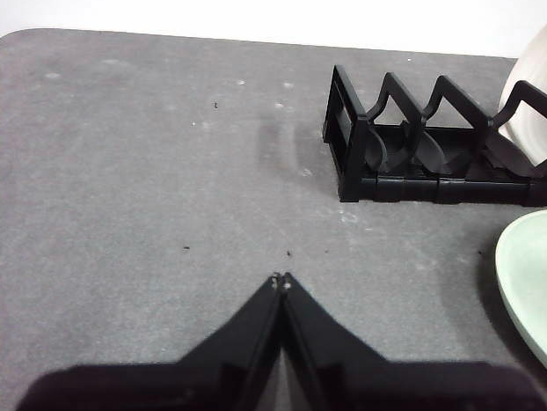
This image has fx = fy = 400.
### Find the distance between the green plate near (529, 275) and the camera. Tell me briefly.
Maybe 27.1 centimeters.

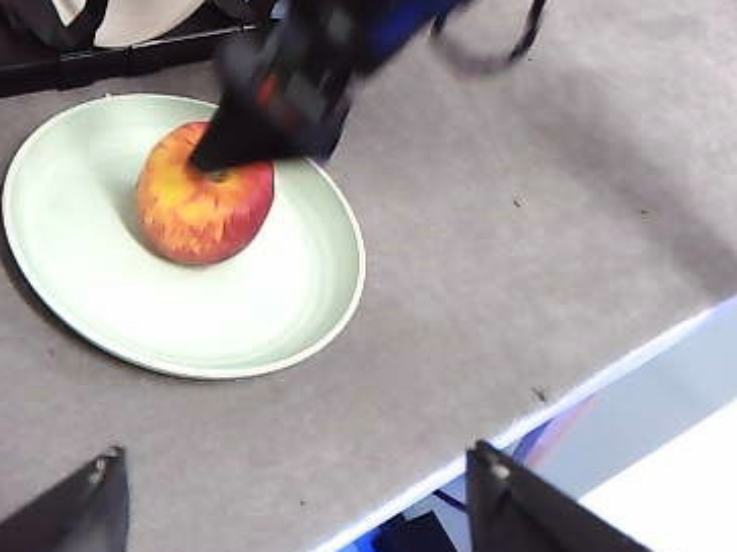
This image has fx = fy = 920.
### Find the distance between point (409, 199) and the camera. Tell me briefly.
Maybe 61.4 centimeters.

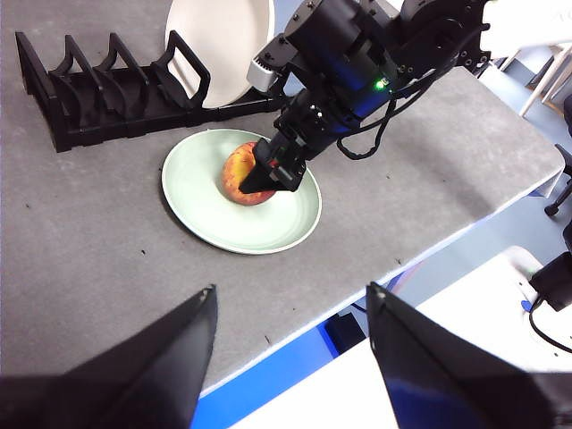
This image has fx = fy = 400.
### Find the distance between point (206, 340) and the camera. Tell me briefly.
Maybe 11.5 centimeters.

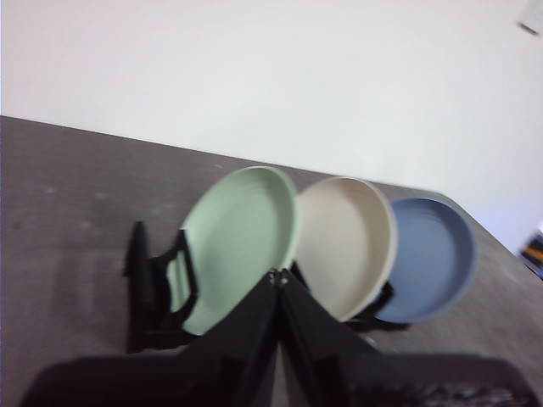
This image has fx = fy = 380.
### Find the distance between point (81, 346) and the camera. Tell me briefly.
Maybe 37.6 centimeters.

